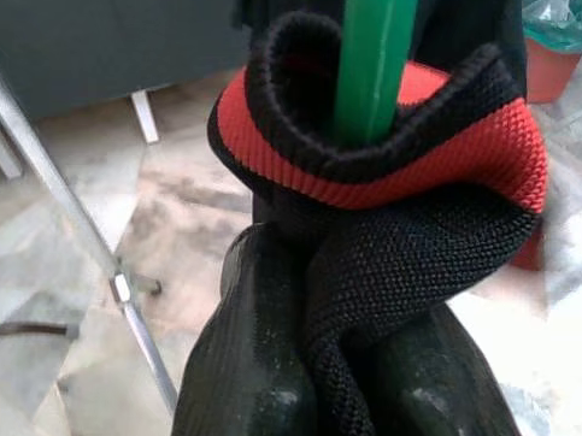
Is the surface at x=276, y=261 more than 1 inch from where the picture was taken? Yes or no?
yes
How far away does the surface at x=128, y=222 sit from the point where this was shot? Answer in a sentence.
The camera is 45.8 inches from the surface at x=128, y=222.
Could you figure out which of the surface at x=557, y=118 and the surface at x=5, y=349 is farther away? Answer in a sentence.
The surface at x=557, y=118 is the farther one.
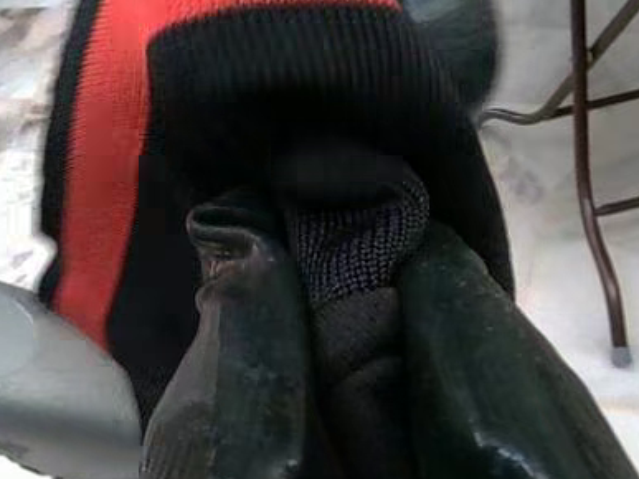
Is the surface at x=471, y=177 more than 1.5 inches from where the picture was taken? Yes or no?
yes
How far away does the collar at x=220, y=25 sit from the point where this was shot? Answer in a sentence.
The camera is 3.1 inches from the collar at x=220, y=25.
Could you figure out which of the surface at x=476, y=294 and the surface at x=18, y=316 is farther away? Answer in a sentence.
The surface at x=18, y=316 is the farther one.
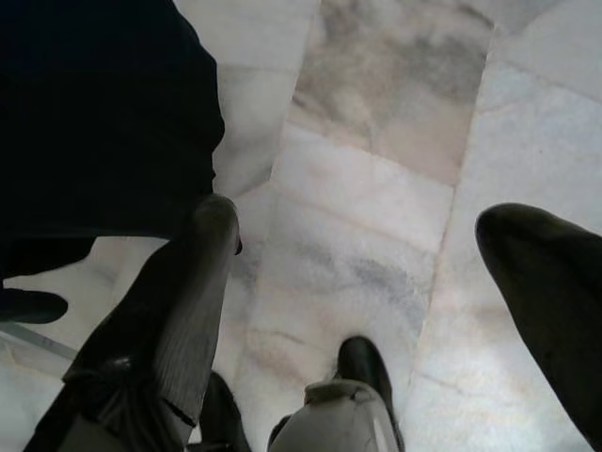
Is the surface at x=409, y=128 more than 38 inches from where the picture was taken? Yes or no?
no
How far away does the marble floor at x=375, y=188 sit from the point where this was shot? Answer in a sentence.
The camera is 23.9 inches from the marble floor at x=375, y=188.
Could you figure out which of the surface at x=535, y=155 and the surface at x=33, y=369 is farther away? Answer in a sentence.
The surface at x=33, y=369 is the farther one.
